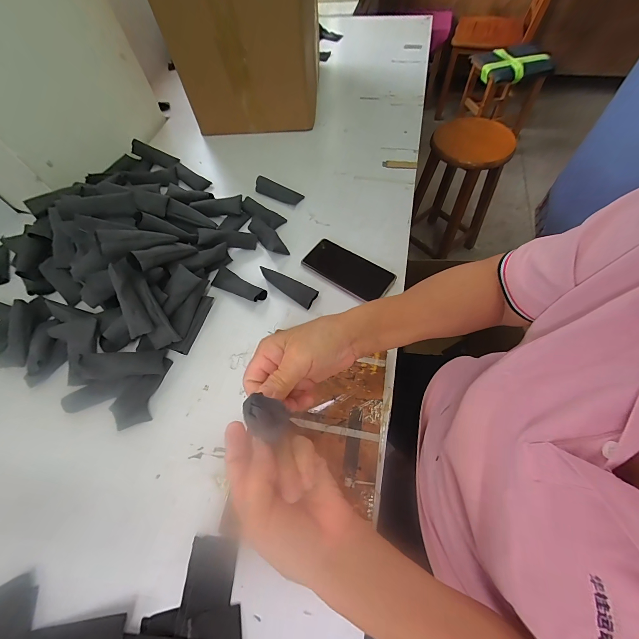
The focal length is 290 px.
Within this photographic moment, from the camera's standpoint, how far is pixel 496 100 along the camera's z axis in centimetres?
168.8

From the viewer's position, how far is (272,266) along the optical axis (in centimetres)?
56.3

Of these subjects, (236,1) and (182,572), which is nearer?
(182,572)

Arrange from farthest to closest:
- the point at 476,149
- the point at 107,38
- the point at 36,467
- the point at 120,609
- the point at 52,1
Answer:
1. the point at 476,149
2. the point at 107,38
3. the point at 52,1
4. the point at 36,467
5. the point at 120,609

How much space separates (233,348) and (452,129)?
3.626ft

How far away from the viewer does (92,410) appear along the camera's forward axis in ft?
1.435

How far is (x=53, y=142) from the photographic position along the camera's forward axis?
576 mm

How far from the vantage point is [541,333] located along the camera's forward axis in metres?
0.274

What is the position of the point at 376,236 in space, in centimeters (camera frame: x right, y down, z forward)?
(11.1, -16.1, 56.8)

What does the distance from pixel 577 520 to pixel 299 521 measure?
0.603 ft

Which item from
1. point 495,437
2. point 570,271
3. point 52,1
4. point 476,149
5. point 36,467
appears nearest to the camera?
point 570,271

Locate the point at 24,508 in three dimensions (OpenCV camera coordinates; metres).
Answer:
(-0.388, 0.249, 0.387)

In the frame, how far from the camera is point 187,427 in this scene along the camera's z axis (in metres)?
0.424

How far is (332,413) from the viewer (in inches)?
16.00

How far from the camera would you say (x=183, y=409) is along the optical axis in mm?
435

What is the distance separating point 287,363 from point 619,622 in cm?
24.2

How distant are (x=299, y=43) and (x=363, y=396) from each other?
2.430ft

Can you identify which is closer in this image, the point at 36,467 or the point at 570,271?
the point at 570,271

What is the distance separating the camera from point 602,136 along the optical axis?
1.033 m

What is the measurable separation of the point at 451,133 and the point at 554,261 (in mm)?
1033

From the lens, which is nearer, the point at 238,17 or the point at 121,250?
the point at 121,250

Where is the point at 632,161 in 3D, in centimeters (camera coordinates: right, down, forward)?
(97.4, -49.1, 91.4)

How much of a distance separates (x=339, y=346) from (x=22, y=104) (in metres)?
0.730
